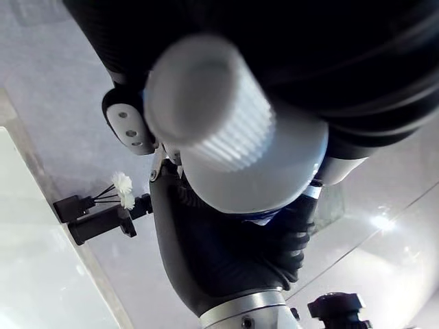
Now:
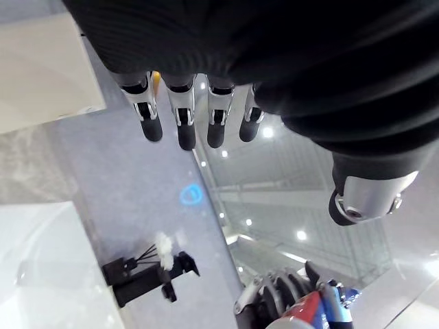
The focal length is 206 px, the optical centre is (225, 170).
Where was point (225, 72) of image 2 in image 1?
on the gripper
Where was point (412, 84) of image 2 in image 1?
on the gripper
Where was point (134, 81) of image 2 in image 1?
on the gripper
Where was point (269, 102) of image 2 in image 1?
on the gripper
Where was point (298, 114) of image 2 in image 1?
on the gripper
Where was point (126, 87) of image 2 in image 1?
on the gripper
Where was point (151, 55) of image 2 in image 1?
on the gripper
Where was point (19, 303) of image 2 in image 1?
out of view
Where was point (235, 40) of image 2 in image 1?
on the gripper
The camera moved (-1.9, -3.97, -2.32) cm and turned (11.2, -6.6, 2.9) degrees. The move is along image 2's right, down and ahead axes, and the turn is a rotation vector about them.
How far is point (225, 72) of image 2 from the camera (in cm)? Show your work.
In image 1: it moves with the camera, so can't triangulate
Depth ≈ 6.2 cm
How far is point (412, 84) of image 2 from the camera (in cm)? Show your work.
In image 1: it moves with the camera, so can't triangulate
Depth ≈ 4.5 cm
